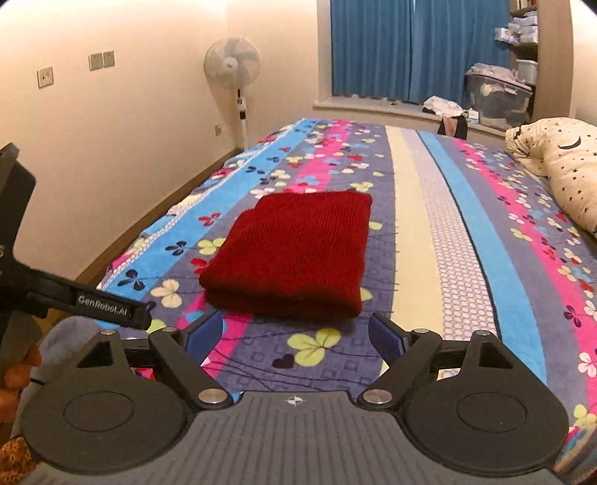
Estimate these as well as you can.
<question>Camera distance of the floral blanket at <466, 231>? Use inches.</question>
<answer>25.3 inches.</answer>
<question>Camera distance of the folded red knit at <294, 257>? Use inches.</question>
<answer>17.4 inches.</answer>
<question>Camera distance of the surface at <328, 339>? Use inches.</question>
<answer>16.0 inches.</answer>
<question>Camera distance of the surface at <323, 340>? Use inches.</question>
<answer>16.0 inches.</answer>
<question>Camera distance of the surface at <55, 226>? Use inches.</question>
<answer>37.7 inches.</answer>
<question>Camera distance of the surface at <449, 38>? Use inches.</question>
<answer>71.6 inches.</answer>
